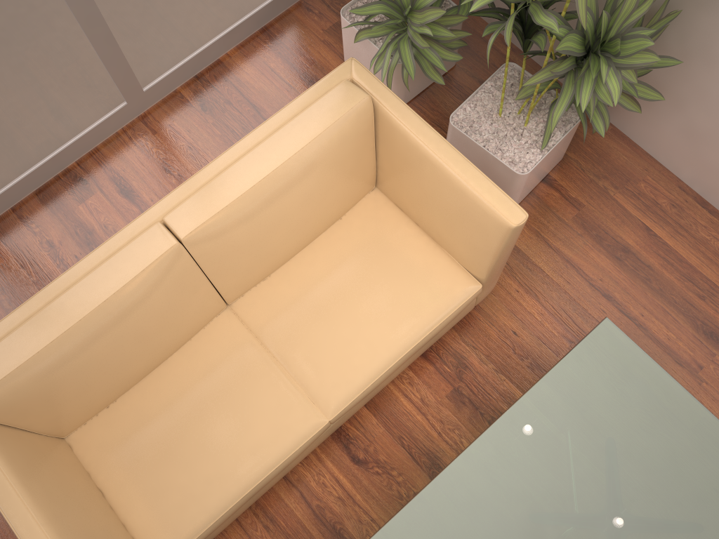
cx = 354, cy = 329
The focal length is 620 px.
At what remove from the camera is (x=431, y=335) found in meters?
2.29

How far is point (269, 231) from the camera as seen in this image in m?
2.15

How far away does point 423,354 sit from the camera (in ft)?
8.72

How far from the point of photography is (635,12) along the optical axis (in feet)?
5.79

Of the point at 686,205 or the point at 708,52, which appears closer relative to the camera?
the point at 708,52

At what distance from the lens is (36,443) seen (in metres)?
2.03

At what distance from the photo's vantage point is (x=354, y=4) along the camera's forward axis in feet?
9.45

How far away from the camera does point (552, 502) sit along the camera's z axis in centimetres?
192

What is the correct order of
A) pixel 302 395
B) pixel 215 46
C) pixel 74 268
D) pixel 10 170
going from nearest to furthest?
1. pixel 74 268
2. pixel 302 395
3. pixel 10 170
4. pixel 215 46

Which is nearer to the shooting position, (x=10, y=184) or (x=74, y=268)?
(x=74, y=268)

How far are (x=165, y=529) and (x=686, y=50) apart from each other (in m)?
2.61

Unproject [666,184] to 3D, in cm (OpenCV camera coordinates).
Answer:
(144, -67, 286)

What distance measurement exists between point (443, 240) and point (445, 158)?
1.23 ft

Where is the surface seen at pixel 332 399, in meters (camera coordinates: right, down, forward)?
(-0.08, 0.25, 2.20)

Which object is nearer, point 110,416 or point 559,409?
point 559,409

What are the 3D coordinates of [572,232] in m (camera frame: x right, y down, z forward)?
(0.98, -0.44, 2.80)

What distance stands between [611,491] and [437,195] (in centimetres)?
112

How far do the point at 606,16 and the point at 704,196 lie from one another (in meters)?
1.42

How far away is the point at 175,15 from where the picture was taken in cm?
279

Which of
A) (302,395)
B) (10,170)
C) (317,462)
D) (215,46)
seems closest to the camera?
(302,395)

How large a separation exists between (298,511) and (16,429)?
1.07 meters

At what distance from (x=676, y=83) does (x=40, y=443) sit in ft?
9.10

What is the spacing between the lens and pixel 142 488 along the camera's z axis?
2124 mm
